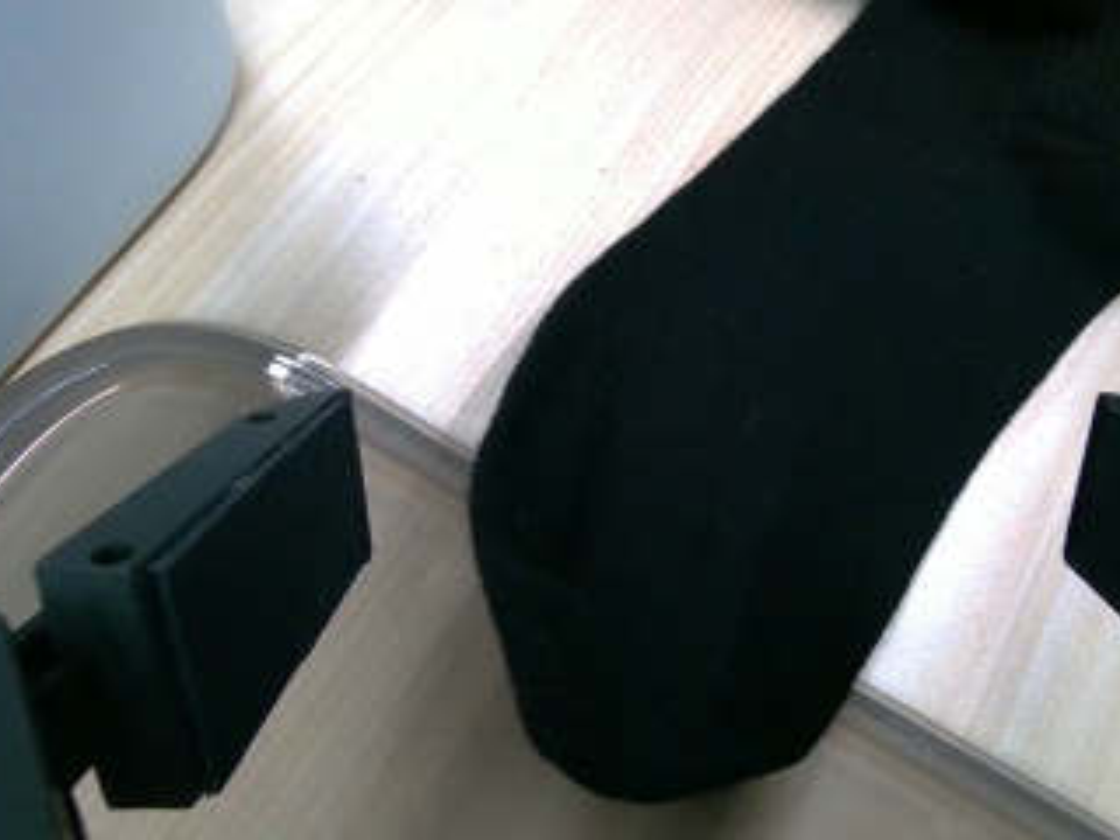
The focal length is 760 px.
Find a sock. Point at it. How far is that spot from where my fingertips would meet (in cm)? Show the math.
Where the fingertips would meet: pixel (729, 470), depth ≈ 11.4 cm
Sock: pixel (785, 358), depth ≈ 14.9 cm
Ahead = object depth - fingertip depth = 14.9 - 11.4 = 3.5 cm
Right of the fingertips ≈ 1.4 cm
Down from the fingertips ≈ -2.0 cm
Straight-line distance = sqrt(ahead^2 + right^2 + down^2) = sqrt(3.5^2 + 1.4^2 + (-2.0)^2) = 4.3 cm
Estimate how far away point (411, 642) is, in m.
0.125
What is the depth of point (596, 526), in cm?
13.4
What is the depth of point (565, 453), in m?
0.137
